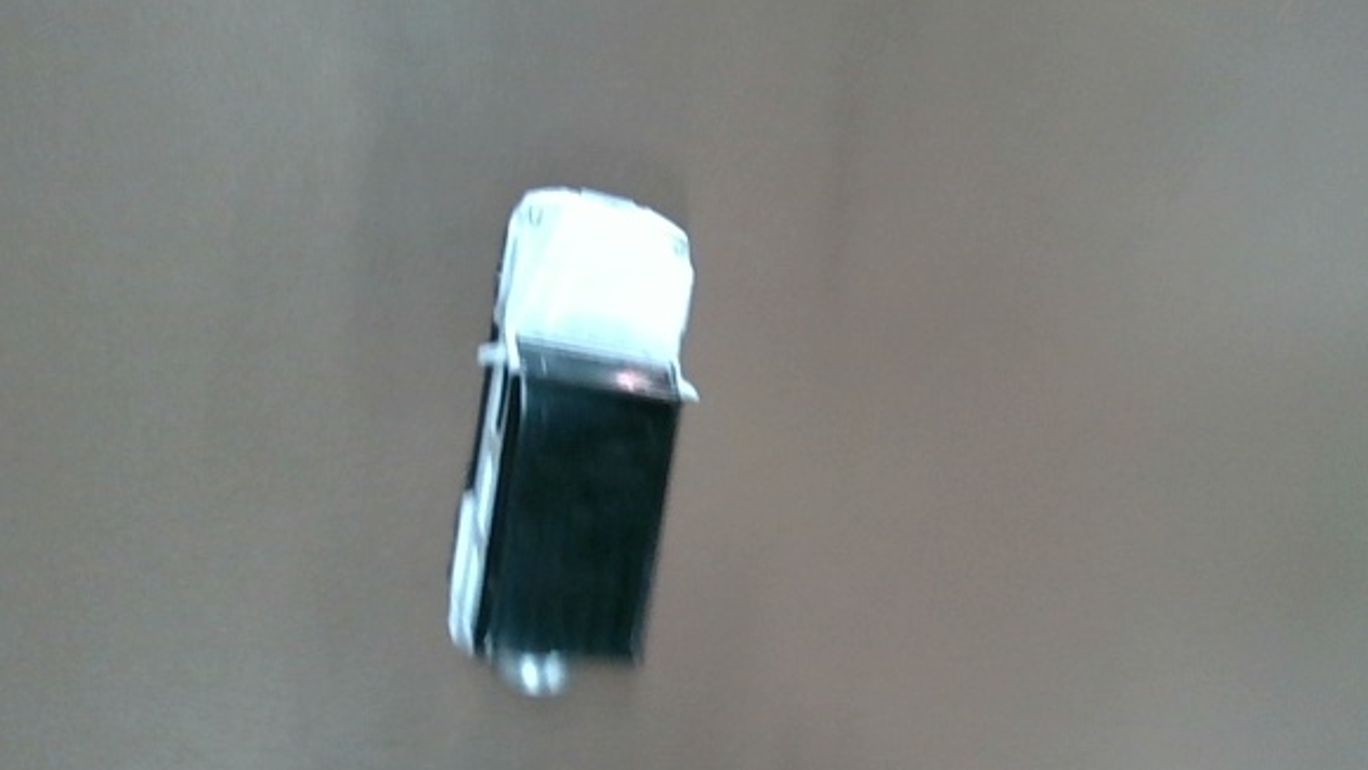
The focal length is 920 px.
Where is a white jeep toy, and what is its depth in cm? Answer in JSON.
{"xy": [577, 459], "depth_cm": 21.8}
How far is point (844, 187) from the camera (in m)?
0.29
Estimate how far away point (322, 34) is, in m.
0.24
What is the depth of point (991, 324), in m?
0.32
